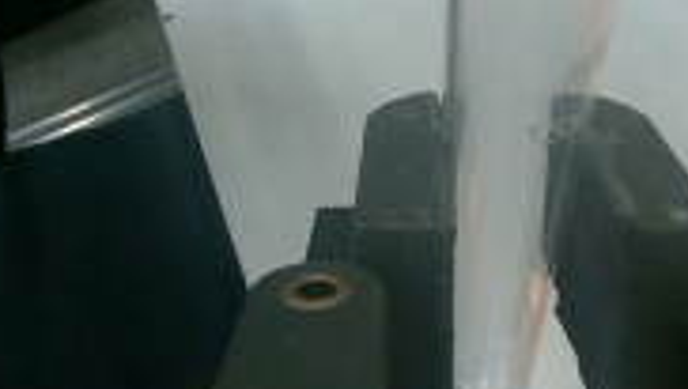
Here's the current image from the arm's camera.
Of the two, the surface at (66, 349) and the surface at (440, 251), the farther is the surface at (66, 349).
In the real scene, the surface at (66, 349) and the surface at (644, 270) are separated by 25 cm, point to point.
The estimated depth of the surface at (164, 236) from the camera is 31 cm.
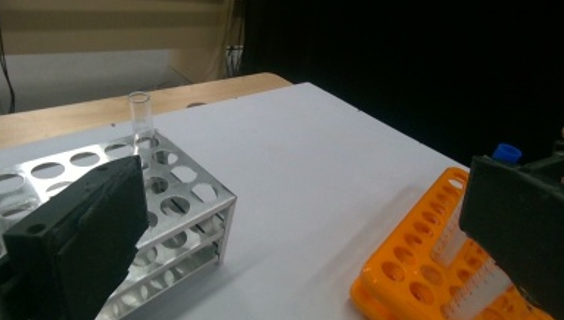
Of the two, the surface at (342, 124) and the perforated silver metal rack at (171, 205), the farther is the surface at (342, 124).
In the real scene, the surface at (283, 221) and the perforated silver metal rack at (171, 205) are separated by 14 cm, point to point.
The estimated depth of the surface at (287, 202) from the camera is 34 cm.
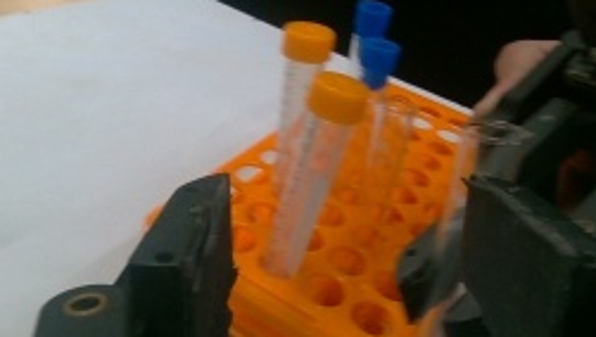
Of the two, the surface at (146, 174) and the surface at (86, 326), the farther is the surface at (146, 174).
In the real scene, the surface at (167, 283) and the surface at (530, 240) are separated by 5 cm, point to point.
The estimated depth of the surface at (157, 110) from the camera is 39 cm.
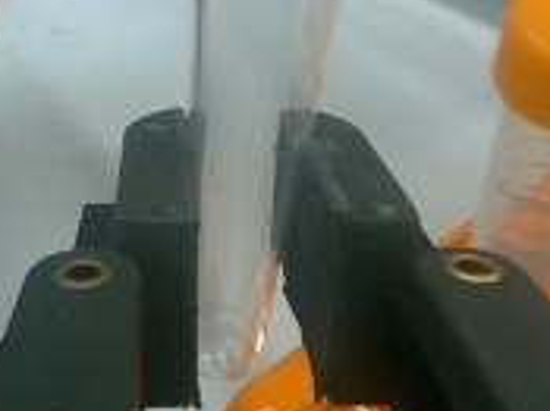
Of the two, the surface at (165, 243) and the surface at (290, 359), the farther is the surface at (290, 359).
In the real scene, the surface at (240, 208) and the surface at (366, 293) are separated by 2 cm, point to point.
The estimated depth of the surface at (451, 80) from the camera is 28 cm.
